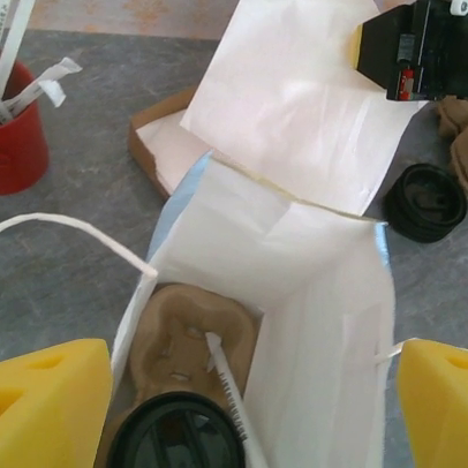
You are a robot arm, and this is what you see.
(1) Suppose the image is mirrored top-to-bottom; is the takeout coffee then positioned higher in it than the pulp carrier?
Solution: yes
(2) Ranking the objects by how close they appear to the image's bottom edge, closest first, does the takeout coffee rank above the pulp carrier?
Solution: yes
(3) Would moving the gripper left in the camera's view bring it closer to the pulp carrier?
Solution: yes
